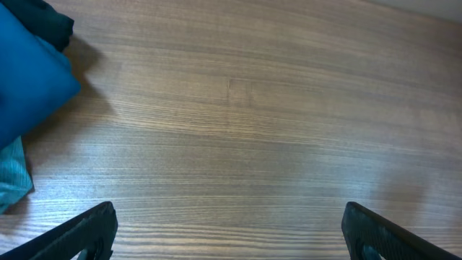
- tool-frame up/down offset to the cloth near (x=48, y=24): up 6.4 centimetres
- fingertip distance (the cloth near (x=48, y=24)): 31.5 centimetres
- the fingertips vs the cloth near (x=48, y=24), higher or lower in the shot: lower
